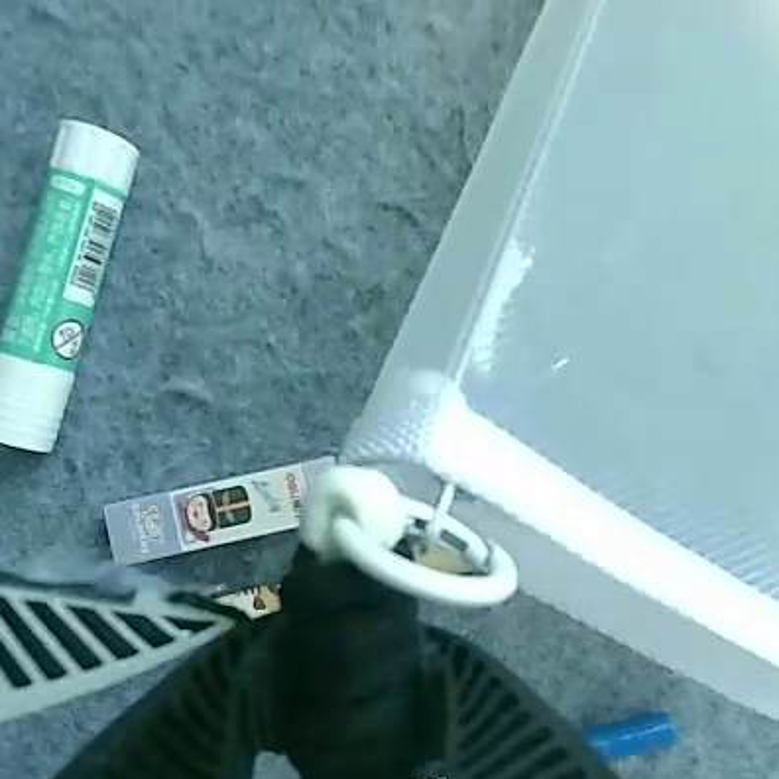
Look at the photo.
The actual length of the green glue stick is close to 8.3 cm.
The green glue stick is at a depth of 22.1 cm.
